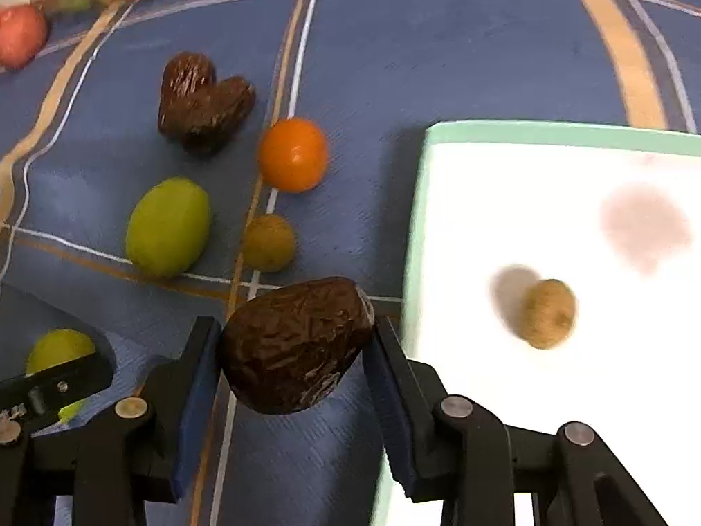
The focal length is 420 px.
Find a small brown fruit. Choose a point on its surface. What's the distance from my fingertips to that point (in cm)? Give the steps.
Where the fingertips would meet: pixel (292, 335), depth ≈ 12.9 cm
Small brown fruit: pixel (267, 242), depth ≈ 18.4 cm
Ahead = object depth - fingertip depth = 18.4 - 12.9 = 5.5 cm
Right of the fingertips ≈ -1.0 cm
Down from the fingertips ≈ -2.6 cm
Total distance = sqrt(ahead^2 + right^2 + down^2) = sqrt(5.5^2 + (-1.0)^2 + (-2.6)^2) = 6.2 cm
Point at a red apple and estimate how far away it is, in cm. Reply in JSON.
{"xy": [12, 34], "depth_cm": 36.5}
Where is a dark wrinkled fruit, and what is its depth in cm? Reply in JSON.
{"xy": [295, 344], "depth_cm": 10.4}
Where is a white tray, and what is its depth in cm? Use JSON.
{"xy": [434, 138], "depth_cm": 17.3}
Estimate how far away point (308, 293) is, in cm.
11.3
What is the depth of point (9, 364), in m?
0.220
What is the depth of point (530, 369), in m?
0.141
